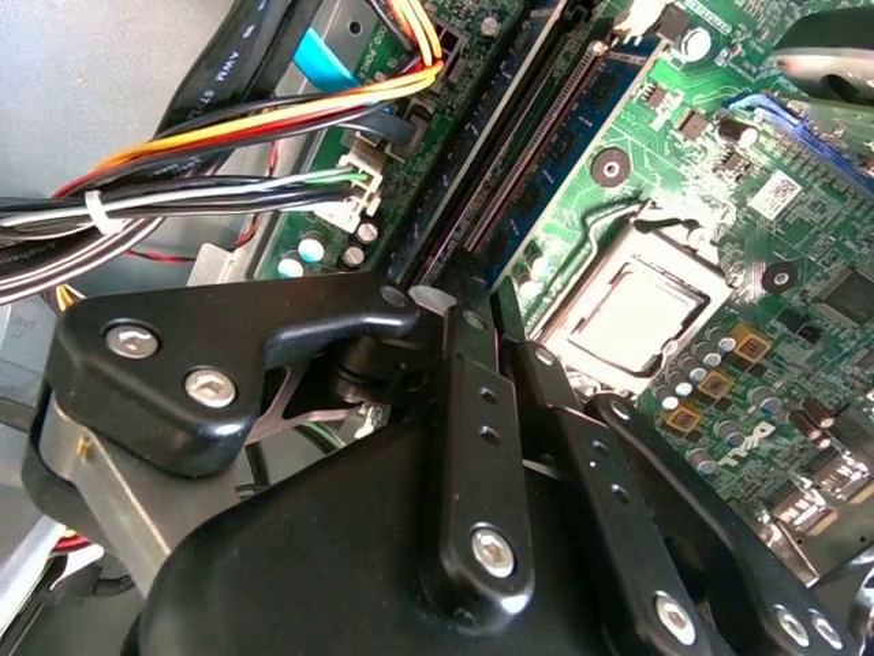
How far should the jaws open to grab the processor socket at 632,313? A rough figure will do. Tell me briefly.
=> Approximately 6cm.
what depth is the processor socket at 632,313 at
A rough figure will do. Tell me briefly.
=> Maybe 18cm.
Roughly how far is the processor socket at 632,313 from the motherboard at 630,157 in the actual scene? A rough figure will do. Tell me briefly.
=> About 5cm.
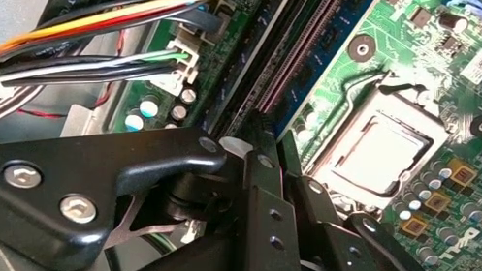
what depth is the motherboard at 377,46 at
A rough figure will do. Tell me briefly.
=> Maybe 16cm.
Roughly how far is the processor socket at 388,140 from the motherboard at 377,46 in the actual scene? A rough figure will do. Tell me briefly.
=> About 4cm.
